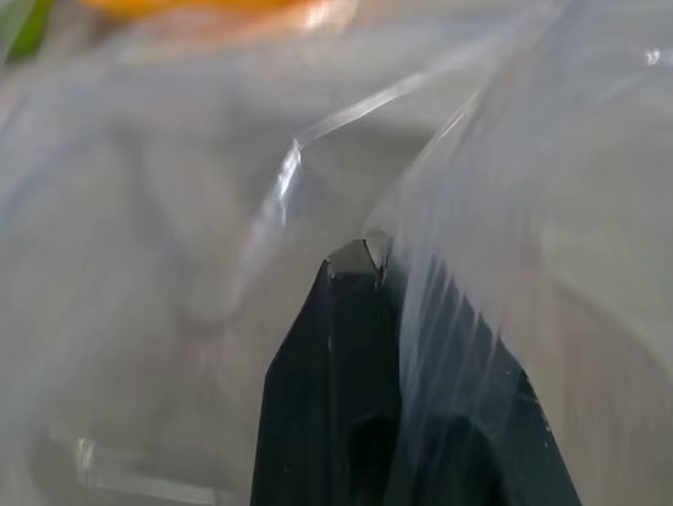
lens-to-surface at (x=290, y=365) distance	0.066 meters.
the surface at (x=392, y=343) camera distance	0.065 meters.
range to the surface at (x=386, y=326)	0.067 meters.
camera-to-surface at (x=375, y=387) distance	0.061 meters.
dist the surface at (x=375, y=387) to the surface at (x=368, y=255)	0.023 meters.
the surface at (x=290, y=365)–the surface at (x=336, y=283) distance	0.013 meters.
